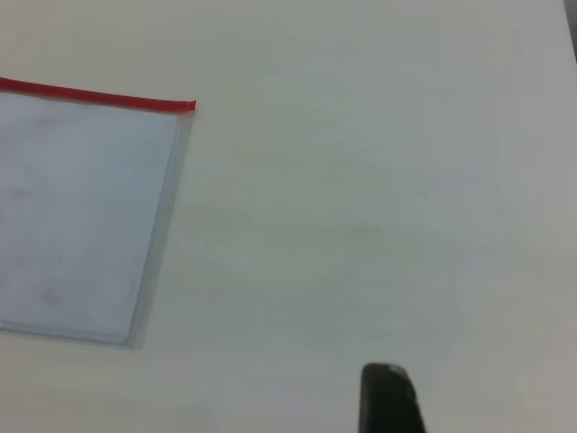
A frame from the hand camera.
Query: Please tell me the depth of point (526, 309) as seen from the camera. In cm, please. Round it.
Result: 53 centimeters
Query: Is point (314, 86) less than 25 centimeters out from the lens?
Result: no
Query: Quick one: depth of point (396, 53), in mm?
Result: 665 millimeters
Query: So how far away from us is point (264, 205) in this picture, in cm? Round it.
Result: 56 centimeters
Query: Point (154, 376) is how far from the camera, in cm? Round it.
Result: 47 centimeters
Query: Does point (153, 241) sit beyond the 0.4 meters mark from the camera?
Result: yes
